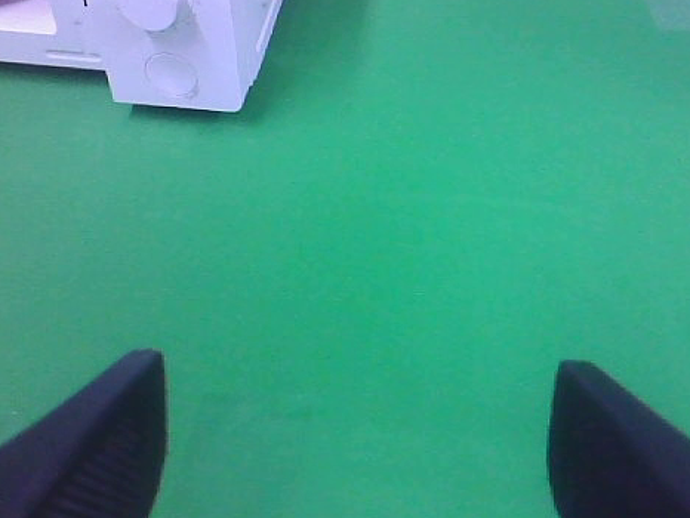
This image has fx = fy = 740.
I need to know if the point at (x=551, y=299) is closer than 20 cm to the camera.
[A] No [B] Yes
A
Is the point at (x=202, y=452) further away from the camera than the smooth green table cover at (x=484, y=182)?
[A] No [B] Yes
A
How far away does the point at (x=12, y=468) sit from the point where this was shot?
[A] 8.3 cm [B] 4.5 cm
A
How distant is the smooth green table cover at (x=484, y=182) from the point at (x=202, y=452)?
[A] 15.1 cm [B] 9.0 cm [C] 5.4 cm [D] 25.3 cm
D
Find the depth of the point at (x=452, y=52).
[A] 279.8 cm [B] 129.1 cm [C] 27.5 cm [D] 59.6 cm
D
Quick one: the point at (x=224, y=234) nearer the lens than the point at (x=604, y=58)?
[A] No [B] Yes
B
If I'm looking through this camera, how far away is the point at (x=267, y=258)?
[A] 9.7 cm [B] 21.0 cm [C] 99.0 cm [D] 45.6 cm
D
